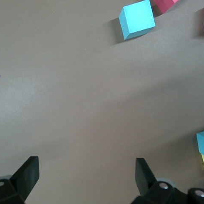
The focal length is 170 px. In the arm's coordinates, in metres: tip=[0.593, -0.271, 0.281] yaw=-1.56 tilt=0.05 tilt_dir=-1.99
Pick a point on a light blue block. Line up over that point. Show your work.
Light blue block: at (136, 19)
Going straight down, the gripper lands at: (89, 115)
Offset right in the picture ~ 0.110 m
Offset up in the picture ~ 0.226 m
Picture right, in the arm's axes = (cos(yaw), sin(yaw)) = (cos(-1.56), sin(-1.56)) = (0.011, -1.000)
Picture up, in the arm's axes = (-sin(yaw), cos(yaw)) = (1.000, 0.011)
Move = offset right * picture right + offset up * picture up = 0.110 * (0.011, -1.000) + 0.226 * (1.000, 0.011) = (0.227, -0.108) m
New position = tip + move = (0.593, -0.271) + (0.227, -0.108) = (0.820, -0.379) m
Distance to move = sqrt(0.227**2 + (-0.108)**2) = 0.251 m
Lined up already (within 0.02 m)? 0.251 >= 0.02, so no
